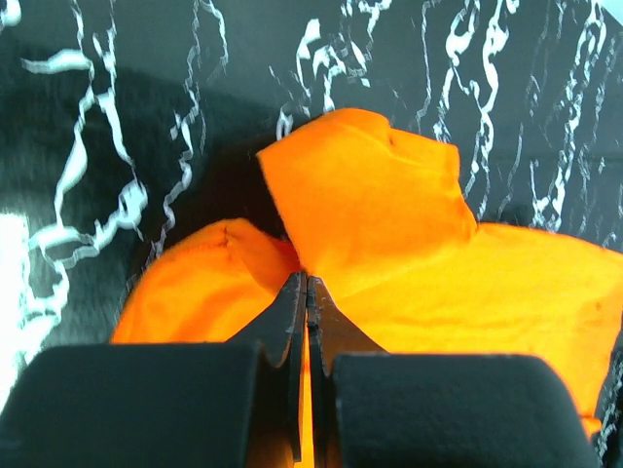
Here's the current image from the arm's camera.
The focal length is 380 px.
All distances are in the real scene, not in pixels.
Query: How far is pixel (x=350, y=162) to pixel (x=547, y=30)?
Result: Straight line: 241 mm.
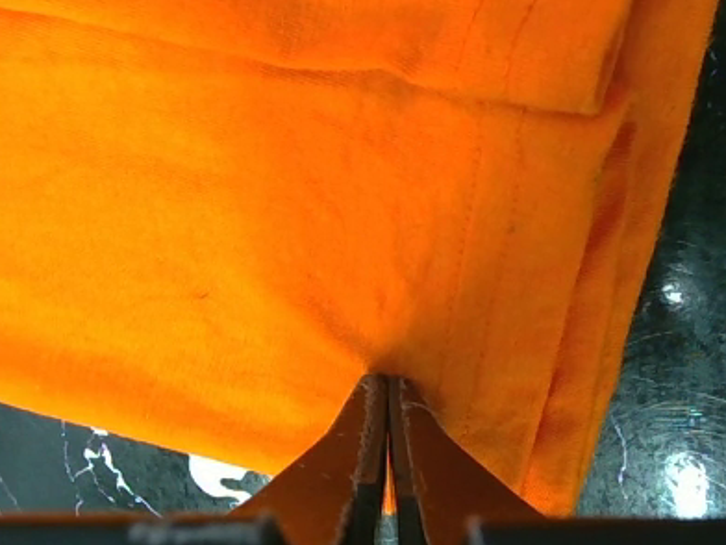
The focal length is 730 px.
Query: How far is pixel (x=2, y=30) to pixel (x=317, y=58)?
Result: Straight line: 63 mm.
